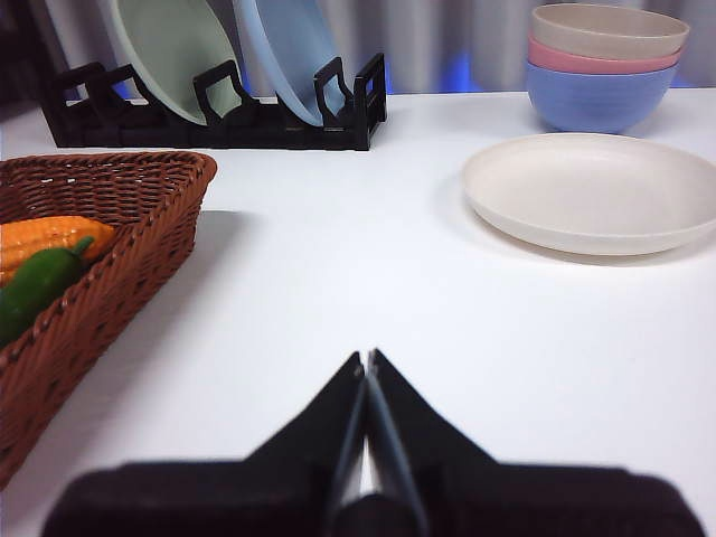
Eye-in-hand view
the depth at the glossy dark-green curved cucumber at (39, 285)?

11.1 inches or so.

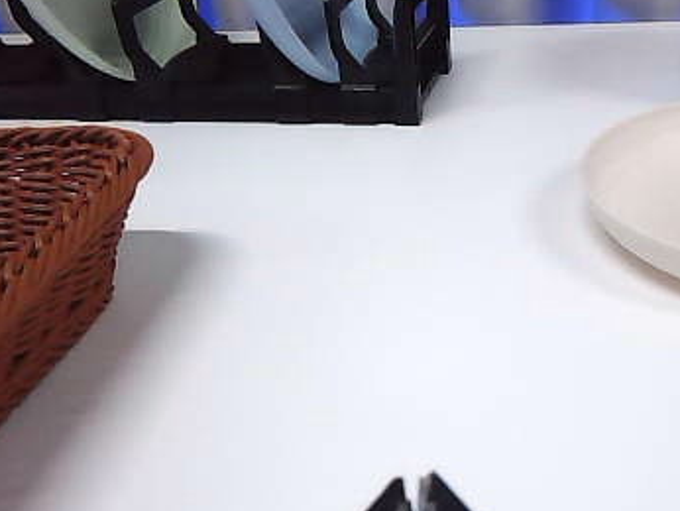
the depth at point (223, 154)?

21.8 inches or so.

